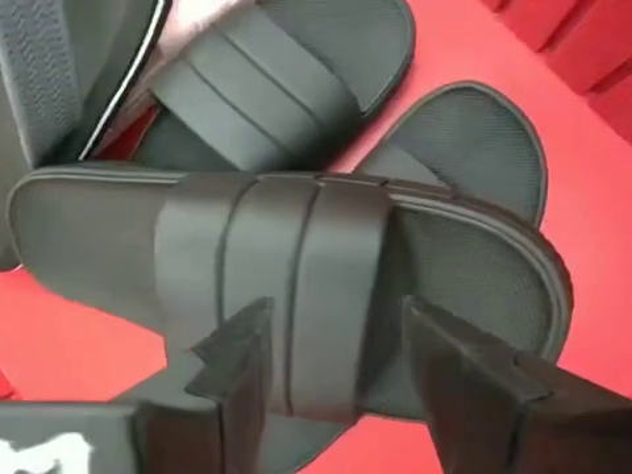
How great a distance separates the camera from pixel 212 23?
0.21m

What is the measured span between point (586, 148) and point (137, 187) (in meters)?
0.22

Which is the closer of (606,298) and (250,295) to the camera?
(250,295)

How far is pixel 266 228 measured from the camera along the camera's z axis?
0.437 ft

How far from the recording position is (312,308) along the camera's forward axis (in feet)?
0.43

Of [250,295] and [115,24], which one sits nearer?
[250,295]

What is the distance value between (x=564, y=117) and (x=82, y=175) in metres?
0.24

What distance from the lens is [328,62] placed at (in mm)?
211

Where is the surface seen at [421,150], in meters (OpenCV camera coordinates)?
(0.051, -0.042, 0.209)

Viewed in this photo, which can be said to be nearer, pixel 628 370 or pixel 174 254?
pixel 174 254

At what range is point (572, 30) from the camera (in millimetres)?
192

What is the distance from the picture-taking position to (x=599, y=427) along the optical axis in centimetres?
4.7

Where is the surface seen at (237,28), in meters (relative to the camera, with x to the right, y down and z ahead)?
(-0.040, -0.106, 0.214)

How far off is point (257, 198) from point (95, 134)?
4.75 inches

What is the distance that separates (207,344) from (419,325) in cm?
4.5

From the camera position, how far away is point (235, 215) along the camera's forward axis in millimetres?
136

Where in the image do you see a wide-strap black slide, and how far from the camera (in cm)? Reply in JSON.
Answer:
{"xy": [283, 250], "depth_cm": 13.2}

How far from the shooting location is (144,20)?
0.19 metres
